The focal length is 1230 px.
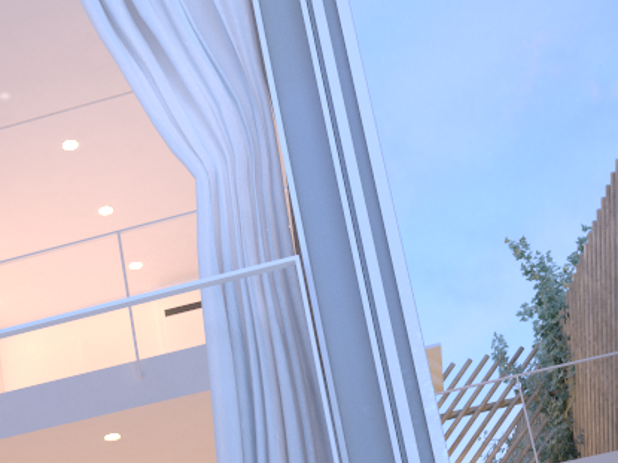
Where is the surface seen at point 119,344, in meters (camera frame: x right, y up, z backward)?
(-0.86, -0.50, -5.66)

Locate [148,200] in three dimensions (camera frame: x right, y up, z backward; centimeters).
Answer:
(-65, 11, -518)

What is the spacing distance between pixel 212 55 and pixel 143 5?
17 cm

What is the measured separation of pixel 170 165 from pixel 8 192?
639 mm

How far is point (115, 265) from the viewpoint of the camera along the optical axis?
5546 mm

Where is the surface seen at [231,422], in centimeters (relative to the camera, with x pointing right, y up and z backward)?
(-13, -31, -205)

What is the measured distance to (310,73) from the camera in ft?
7.64

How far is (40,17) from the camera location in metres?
4.22

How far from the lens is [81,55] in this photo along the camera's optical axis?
4.41 metres

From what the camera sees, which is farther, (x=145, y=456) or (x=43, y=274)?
(x=43, y=274)

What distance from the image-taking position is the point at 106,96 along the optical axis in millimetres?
4603

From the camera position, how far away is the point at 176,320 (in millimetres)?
5670

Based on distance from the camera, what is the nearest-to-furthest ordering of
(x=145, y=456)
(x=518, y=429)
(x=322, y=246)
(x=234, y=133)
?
(x=322, y=246) < (x=234, y=133) < (x=145, y=456) < (x=518, y=429)

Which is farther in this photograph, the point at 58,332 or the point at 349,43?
the point at 58,332

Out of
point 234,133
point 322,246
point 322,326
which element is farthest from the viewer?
point 234,133

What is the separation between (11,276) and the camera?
17.9 ft

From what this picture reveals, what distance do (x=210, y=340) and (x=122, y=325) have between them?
12.0 feet

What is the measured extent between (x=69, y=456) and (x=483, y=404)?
4254mm

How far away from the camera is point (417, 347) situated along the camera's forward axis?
1967 mm

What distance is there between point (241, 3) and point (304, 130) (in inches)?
12.8

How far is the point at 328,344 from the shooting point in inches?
81.4

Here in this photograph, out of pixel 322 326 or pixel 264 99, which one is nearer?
pixel 322 326

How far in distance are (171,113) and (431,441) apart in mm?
844
